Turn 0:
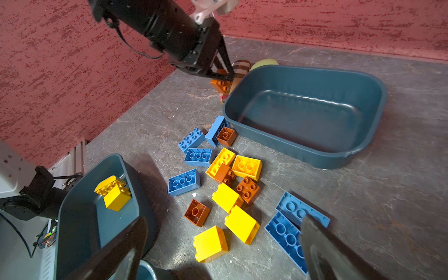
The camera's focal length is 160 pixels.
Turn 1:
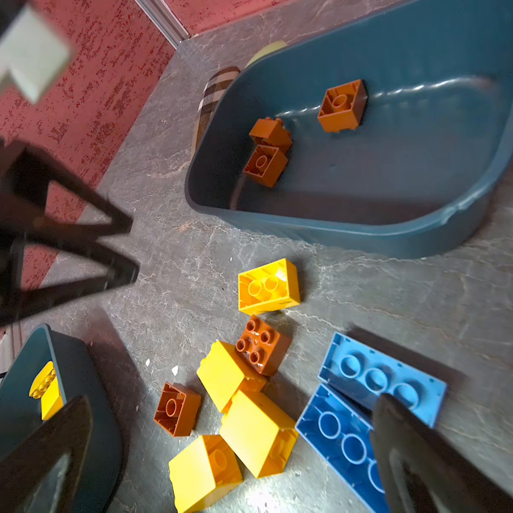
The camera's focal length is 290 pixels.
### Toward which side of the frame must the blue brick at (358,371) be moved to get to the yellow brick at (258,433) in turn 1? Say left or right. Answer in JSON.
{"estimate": "left"}

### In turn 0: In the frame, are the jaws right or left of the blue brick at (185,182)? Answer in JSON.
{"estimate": "right"}

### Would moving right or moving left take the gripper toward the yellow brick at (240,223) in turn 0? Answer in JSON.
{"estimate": "right"}

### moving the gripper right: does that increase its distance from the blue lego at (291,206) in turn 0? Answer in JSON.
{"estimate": false}

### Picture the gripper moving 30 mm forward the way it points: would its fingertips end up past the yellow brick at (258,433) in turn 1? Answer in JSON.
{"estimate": false}

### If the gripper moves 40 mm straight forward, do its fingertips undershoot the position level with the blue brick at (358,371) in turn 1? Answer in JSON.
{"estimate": true}

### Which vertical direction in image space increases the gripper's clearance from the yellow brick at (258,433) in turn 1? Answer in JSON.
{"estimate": "up"}

